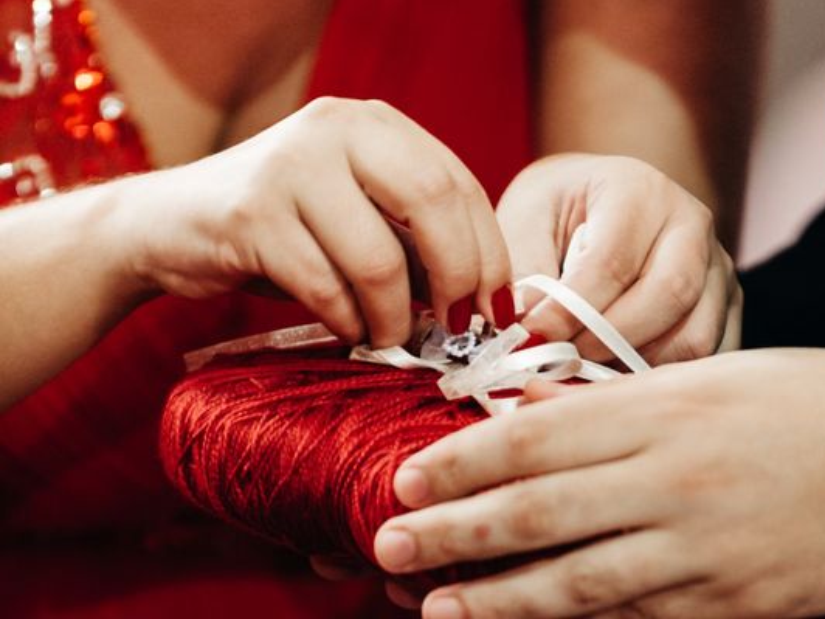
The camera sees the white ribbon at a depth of 59.3 cm.
